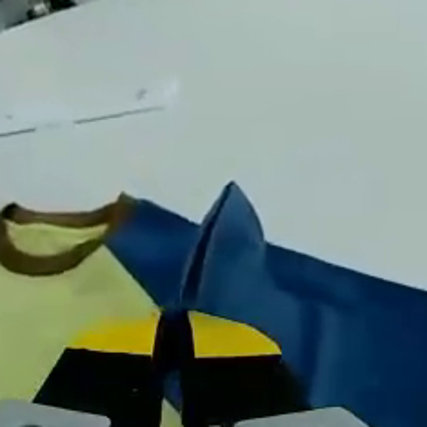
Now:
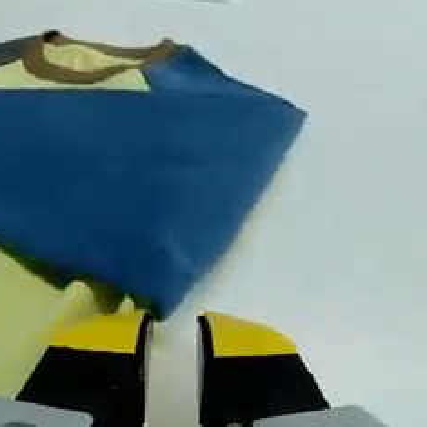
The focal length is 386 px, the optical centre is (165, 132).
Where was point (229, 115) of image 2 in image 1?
[209, 277]
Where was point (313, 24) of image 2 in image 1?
[258, 107]
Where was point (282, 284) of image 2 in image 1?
out of view
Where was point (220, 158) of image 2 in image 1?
hidden
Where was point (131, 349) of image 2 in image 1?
on the gripper
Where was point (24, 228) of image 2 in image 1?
out of view
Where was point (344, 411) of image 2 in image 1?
on the gripper
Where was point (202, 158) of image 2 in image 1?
hidden
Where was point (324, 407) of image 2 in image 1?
on the gripper
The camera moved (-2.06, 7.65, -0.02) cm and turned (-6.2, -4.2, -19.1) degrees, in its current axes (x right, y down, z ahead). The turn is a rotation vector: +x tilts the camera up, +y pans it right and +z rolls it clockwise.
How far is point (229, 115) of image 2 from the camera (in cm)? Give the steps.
Match in image 1: (209, 277)
Lens distortion: too large to triangulate
Estimated depth ≈ 21.7 cm
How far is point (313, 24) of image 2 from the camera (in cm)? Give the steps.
Match in image 1: (258, 107)
Lens distortion: too large to triangulate
Estimated depth ≈ 33.8 cm
